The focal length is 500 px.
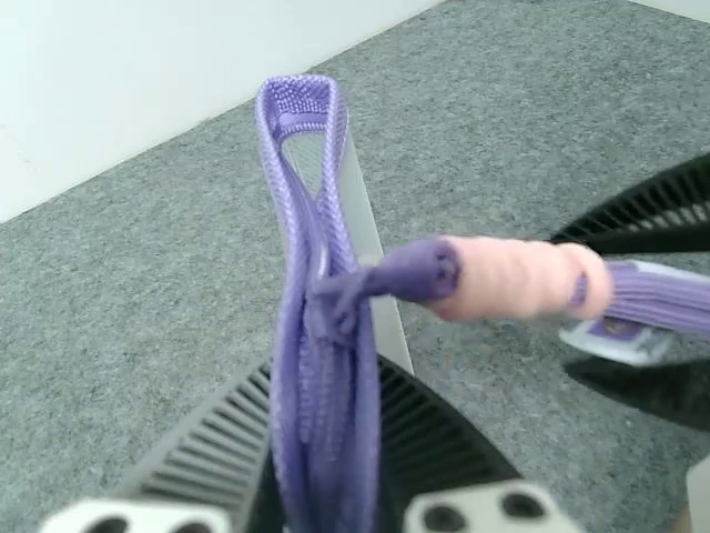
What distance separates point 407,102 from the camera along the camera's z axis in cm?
50.9

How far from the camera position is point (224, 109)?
1.745 ft

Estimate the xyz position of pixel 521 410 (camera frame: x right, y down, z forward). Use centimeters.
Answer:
(9.8, 8.3, 29.1)

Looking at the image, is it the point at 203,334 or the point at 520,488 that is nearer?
the point at 520,488

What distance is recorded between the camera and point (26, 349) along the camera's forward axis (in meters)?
0.354

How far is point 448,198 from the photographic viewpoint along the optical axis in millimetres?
411

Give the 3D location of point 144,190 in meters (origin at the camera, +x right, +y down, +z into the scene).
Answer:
(-0.189, -0.069, 0.457)

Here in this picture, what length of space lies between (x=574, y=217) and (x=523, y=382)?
0.491ft

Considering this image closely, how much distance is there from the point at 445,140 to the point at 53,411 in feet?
1.226

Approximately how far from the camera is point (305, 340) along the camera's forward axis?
103 millimetres

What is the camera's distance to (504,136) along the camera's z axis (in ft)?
1.499

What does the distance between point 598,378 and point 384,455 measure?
0.077 metres

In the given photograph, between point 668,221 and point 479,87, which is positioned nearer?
point 668,221

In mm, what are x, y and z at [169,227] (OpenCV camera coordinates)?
(-155, -33, 422)

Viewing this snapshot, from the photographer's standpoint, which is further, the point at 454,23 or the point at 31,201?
the point at 454,23

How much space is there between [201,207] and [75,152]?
132 mm

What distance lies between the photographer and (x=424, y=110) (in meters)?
0.496

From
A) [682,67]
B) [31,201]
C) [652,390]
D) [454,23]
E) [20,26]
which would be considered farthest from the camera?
[454,23]

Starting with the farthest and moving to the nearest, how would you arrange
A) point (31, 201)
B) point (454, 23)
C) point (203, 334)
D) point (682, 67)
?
point (454, 23) > point (682, 67) > point (31, 201) > point (203, 334)

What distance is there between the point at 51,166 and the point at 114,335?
19.5 cm

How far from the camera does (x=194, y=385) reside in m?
0.322

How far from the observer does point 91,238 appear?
0.423m

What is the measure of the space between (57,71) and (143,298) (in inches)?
8.21
